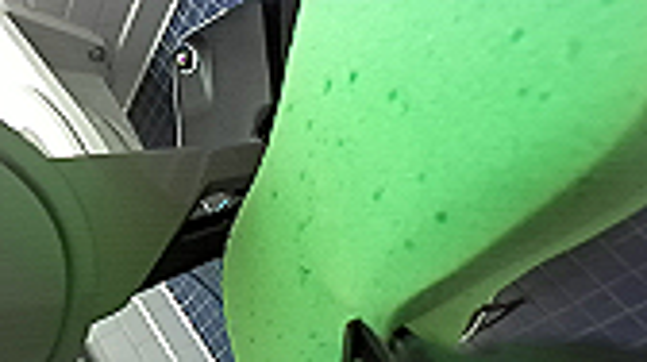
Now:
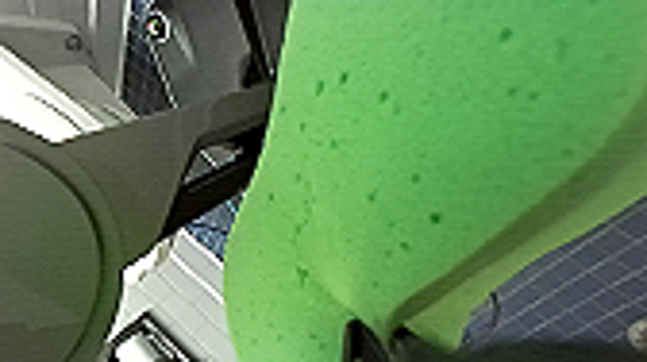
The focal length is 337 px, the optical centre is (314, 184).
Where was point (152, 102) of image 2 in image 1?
[156, 126]
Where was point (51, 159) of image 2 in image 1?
[36, 173]
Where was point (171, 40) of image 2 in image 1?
[194, 74]
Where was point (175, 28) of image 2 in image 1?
[202, 63]
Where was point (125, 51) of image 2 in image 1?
[144, 74]
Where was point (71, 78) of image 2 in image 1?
[83, 85]
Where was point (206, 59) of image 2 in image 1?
[224, 100]
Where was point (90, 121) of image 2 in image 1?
[89, 130]
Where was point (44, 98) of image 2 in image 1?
[47, 95]
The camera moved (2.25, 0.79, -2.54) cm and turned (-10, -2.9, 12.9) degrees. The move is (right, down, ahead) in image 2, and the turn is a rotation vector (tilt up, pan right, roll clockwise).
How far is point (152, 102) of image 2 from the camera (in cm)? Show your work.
Same point in image 1: (156, 126)
Lens distortion: small
Without the rotation = (156, 126) rotated by (10, 2.9, -12.9) degrees = (155, 102)
Parallax in x = 155 - 152 = 3 px, too small to triangulate
Depth by eye ~ 114.9 cm
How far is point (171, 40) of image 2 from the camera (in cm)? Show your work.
Same point in image 1: (194, 74)
Lens distortion: small
Without the rotation = (194, 74) rotated by (10, 2.9, -12.9) degrees = (176, 38)
Parallax in x = 176 - 171 = 5 px, too small to triangulate
Depth by eye ~ 63.1 cm
